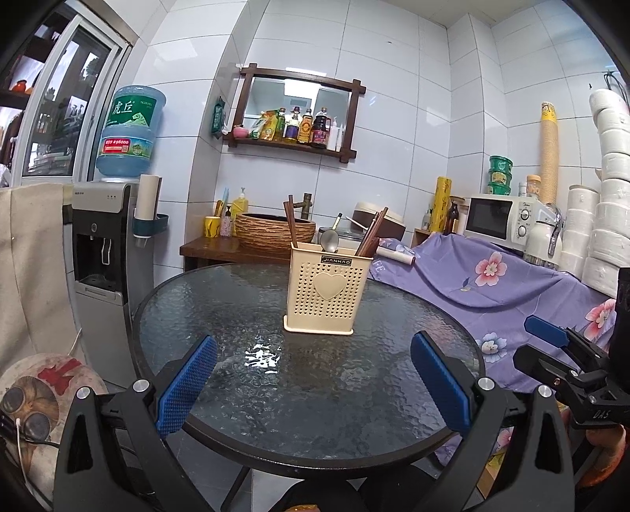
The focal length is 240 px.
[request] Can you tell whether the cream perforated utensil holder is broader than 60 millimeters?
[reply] Yep.
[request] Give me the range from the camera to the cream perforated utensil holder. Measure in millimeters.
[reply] 425 millimeters.
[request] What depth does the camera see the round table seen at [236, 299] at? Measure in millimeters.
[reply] 532 millimeters.
